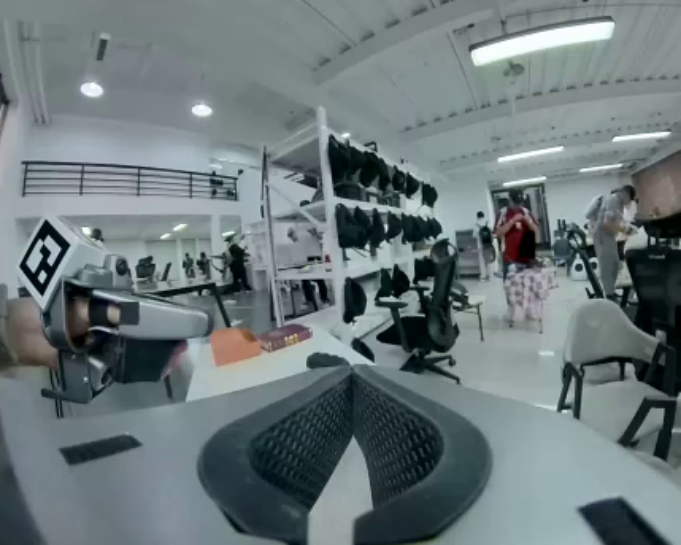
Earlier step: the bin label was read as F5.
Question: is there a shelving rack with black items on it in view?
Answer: Yes, a white rack in the middle of the room holds rows of black items.

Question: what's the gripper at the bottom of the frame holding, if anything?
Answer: It doesn't appear to be holding anything; its dark textured fingers meet at the tips with nothing visible between them.

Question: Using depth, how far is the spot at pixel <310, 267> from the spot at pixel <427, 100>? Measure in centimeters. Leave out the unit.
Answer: 260

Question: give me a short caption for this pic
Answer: Gripper's view of a busy open workspace

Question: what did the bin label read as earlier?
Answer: F5

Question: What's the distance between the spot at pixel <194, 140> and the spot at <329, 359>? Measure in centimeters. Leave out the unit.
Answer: 697

